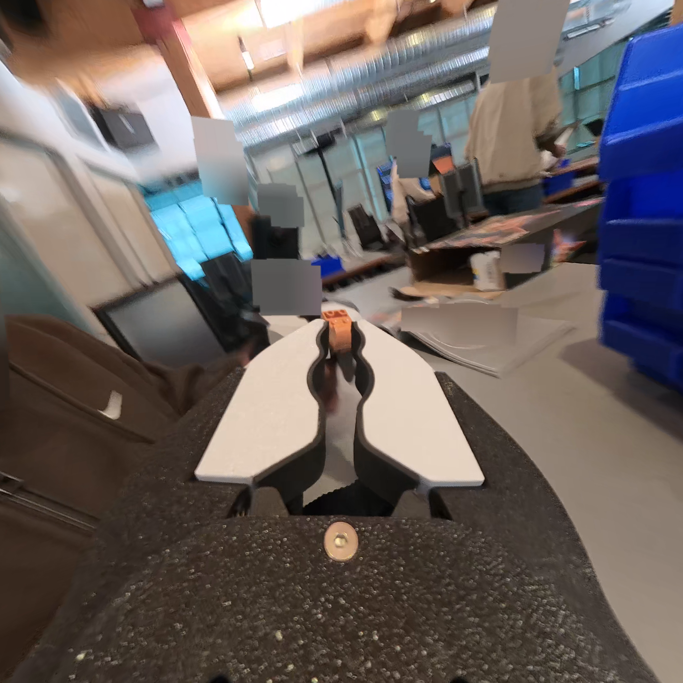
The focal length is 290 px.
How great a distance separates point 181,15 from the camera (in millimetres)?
2348

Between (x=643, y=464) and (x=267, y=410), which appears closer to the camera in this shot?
(x=267, y=410)

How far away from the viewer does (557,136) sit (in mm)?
1647

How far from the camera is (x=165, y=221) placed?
452.8 cm

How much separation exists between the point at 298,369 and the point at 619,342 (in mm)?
267

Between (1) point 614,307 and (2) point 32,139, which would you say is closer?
(1) point 614,307

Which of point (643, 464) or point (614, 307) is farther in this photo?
point (614, 307)

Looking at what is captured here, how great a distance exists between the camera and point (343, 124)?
195.27 inches

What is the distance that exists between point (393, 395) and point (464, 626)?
51 mm

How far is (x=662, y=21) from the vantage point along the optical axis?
14.123ft

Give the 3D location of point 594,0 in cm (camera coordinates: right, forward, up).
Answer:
(398.0, 450.6, 535.6)

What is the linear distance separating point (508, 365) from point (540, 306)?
0.510 ft

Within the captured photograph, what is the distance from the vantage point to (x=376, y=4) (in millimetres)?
3637

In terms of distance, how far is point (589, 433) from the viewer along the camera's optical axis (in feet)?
0.667

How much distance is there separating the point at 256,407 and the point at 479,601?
62mm

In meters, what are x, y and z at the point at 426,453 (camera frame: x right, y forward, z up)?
(0.020, 0.069, -0.027)

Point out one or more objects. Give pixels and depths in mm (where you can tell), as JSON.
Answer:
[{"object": "open instruction booklet", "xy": [491, 344]}, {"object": "orange lego brick", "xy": [338, 332], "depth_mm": 161}]

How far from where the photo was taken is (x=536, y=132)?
161.4cm
